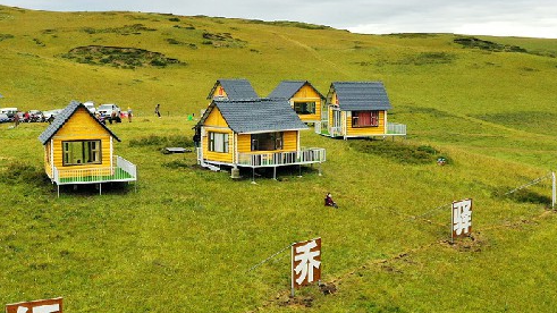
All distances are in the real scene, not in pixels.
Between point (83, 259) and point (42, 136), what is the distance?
13.5 meters

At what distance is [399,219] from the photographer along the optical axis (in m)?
37.4

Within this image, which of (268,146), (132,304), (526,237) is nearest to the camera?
(132,304)

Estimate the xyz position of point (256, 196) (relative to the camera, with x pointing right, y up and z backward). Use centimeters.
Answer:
(-153, -266, -3988)

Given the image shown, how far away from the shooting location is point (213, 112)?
45.8 meters

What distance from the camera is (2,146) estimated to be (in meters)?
48.6

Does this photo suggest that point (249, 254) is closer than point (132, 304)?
No

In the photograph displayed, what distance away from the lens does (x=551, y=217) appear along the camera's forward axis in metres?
40.1

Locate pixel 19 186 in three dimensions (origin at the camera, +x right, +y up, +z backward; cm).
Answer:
(-1718, -203, -3793)

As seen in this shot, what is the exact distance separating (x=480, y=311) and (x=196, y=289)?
39.2 ft

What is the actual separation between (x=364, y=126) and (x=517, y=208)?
2254 centimetres

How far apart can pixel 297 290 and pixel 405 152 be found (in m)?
31.6

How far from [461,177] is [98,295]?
1271 inches

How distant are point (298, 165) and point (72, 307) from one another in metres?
26.2

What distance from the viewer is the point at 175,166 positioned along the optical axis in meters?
46.9

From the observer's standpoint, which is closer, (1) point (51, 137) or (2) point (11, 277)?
(2) point (11, 277)

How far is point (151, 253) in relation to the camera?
29.6 metres

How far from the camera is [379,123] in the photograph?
206 feet

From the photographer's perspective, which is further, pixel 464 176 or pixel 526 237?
pixel 464 176

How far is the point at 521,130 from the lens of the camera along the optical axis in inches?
3297

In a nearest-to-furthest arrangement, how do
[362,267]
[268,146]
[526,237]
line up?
[362,267] → [526,237] → [268,146]

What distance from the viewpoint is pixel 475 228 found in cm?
3705

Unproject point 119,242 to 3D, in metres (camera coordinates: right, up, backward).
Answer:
(-8.37, -4.51, -30.76)
